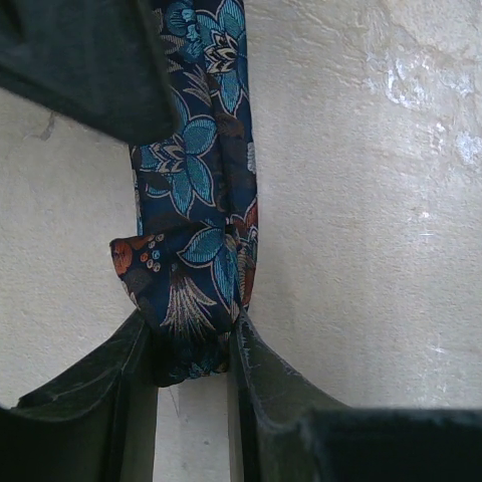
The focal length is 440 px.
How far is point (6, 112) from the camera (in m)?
0.165
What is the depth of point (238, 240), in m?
0.144
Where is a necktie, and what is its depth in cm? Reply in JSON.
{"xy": [186, 263], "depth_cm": 11.9}
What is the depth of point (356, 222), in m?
0.151
